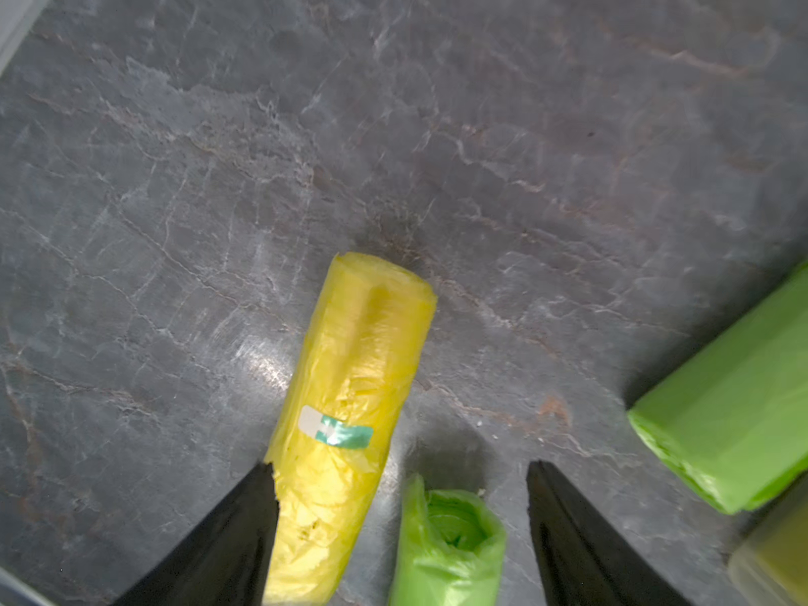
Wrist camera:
### With 10 cm more along my pointing direction, would I still be short of the yellow roll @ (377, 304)? Write 1 for yes and 0 for no.
0

### What distance is the teal sticker @ (323, 427) from the robot's fingertips (cm)?
The fingertips are 4.5 cm from the teal sticker @ (323, 427).

### What's the left-right and up-down distance between where the gripper is pointing and the yellow roll (cm)?
Approximately 0.7 cm to the left and 2.8 cm up.

